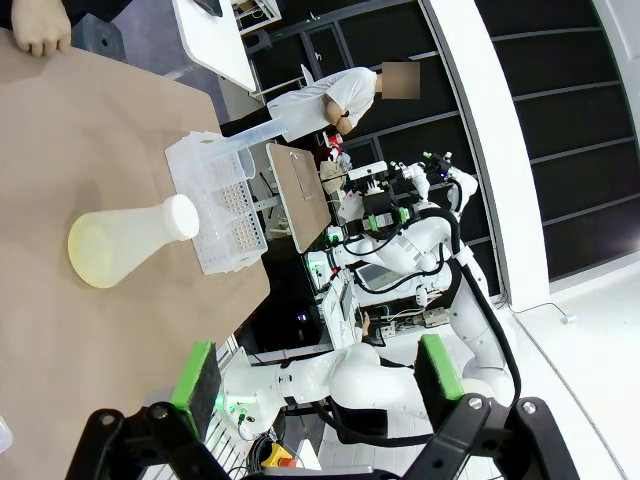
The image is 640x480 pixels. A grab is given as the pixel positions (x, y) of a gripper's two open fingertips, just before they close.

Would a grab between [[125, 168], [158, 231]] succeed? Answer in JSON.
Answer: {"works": false, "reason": "finger_hits_object"}

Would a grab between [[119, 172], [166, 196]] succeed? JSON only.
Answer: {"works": false, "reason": "slips"}

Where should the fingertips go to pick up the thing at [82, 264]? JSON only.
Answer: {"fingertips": [[157, 189], [165, 256]]}

